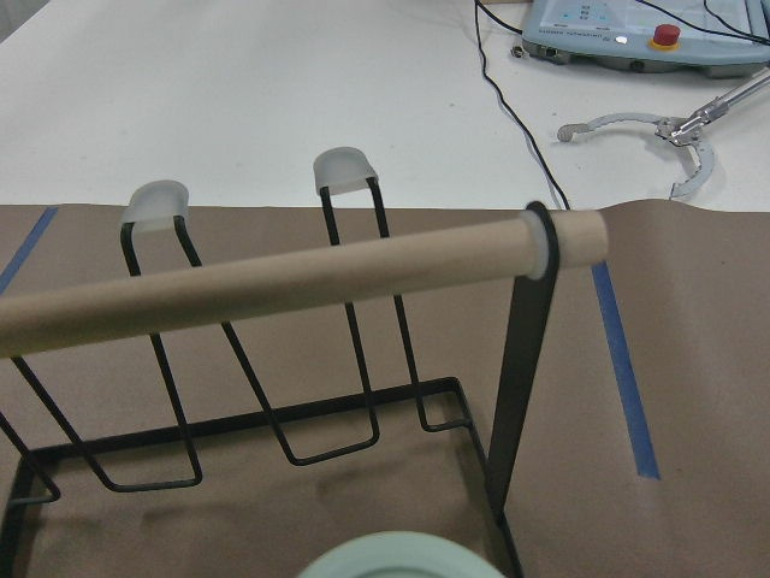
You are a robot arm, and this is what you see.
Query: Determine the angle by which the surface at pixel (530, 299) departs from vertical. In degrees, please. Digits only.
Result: 4
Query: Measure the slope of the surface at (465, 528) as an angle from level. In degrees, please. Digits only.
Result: 0
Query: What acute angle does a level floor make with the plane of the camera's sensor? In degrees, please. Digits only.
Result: 42
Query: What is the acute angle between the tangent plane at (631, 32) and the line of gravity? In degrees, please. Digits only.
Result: 88
